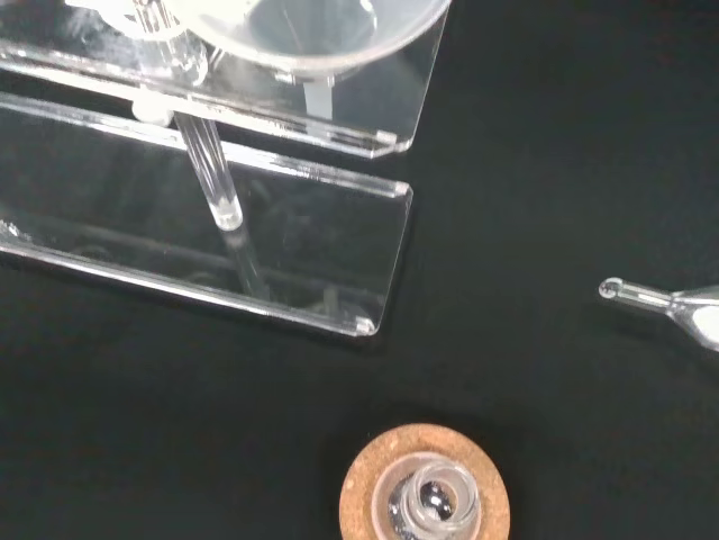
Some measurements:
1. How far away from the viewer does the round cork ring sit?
Approx. 317 mm.
